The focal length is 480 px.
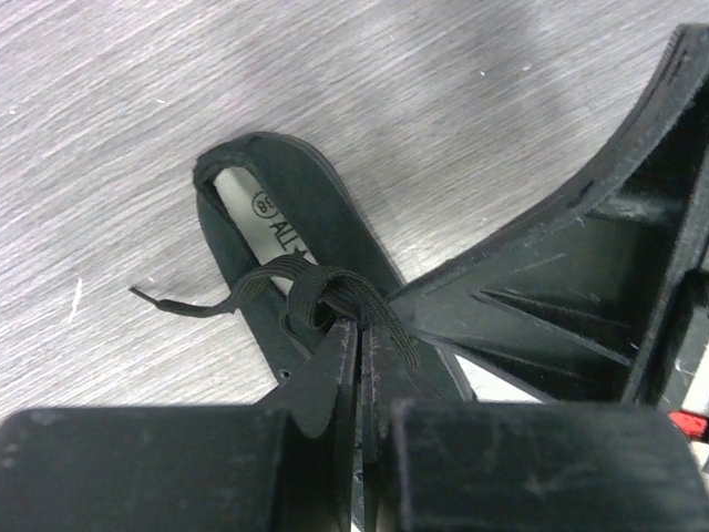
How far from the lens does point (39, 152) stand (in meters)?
0.23

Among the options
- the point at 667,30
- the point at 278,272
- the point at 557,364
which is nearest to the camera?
the point at 557,364

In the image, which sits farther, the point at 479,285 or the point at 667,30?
the point at 667,30

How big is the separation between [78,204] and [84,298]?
50mm

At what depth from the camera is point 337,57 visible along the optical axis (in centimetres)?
22.4

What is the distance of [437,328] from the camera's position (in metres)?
0.16

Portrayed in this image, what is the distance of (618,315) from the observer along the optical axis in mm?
128

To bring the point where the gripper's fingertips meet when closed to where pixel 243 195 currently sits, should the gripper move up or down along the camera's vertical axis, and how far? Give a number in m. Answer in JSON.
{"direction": "up", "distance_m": 0.044}

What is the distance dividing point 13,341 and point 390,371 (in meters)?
0.25

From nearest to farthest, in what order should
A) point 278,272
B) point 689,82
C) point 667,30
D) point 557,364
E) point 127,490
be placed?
1. point 127,490
2. point 689,82
3. point 557,364
4. point 278,272
5. point 667,30

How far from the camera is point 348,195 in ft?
0.78

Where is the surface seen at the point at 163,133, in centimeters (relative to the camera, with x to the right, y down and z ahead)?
(-9.2, -6.3, 23.1)

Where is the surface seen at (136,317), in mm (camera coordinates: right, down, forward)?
(-115, 27, 255)

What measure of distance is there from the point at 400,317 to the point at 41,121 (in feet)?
0.64

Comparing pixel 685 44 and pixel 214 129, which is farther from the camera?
pixel 214 129

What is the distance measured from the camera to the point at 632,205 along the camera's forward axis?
10.7cm

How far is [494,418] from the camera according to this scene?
3.3 centimetres

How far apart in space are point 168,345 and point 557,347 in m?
0.20

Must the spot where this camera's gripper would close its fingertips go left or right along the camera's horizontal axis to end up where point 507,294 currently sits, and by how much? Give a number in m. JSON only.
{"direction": "right", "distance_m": 0.046}

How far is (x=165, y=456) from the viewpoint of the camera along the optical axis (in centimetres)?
3.2

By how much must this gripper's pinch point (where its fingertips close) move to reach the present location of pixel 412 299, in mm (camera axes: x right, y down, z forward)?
(19, -7, 10)

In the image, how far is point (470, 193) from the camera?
9.55 inches

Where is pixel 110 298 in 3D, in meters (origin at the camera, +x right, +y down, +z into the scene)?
(-0.128, 0.017, 0.252)

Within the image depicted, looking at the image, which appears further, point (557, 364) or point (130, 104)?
point (130, 104)

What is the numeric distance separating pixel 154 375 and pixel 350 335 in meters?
0.18

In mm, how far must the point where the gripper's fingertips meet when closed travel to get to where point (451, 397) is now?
115
